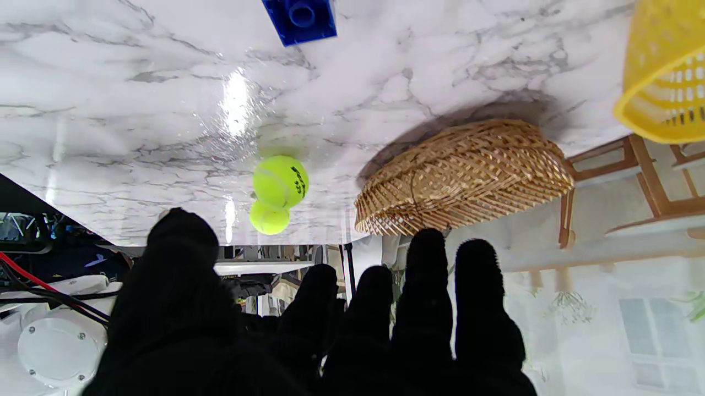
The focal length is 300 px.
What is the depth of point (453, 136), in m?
0.314
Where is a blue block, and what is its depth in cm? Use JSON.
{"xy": [302, 17], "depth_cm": 15.8}
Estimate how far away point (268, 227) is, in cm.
47.7
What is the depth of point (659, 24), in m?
0.153
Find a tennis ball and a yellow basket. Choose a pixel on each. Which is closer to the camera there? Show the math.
Tennis ball: at (280, 177), depth ~ 33.3 cm
Yellow basket: at (659, 109), depth ~ 22.1 cm
Compare the depths: 22.1 < 33.3
Closer to the camera: yellow basket
